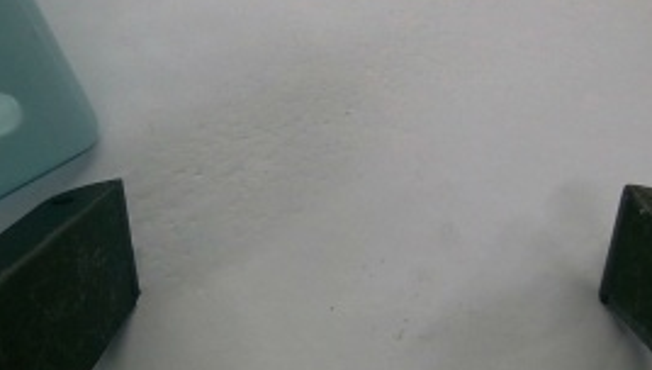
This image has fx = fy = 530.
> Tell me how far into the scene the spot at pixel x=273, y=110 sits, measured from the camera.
about 0.118 meters
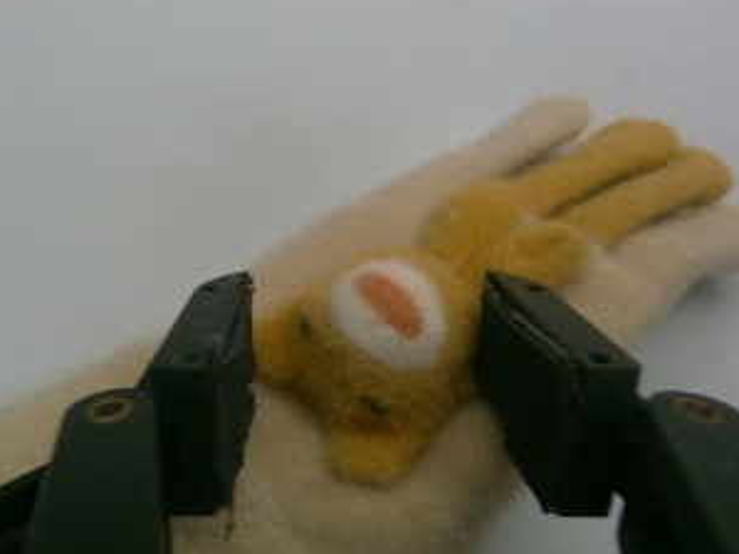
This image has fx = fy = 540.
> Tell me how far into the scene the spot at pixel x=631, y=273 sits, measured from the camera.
about 0.107 meters
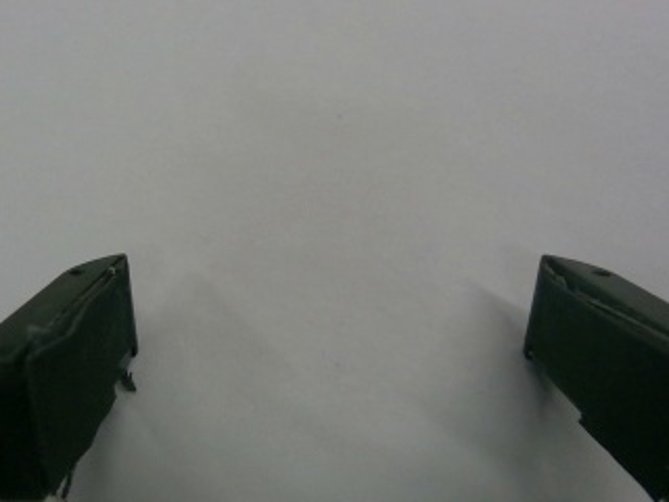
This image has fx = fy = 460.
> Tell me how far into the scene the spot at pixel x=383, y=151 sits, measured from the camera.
about 0.130 meters
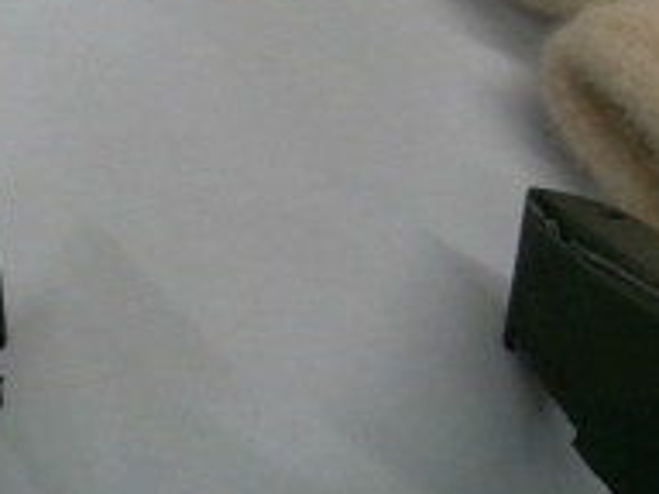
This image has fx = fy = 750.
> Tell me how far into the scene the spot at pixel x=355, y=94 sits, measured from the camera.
about 0.127 meters
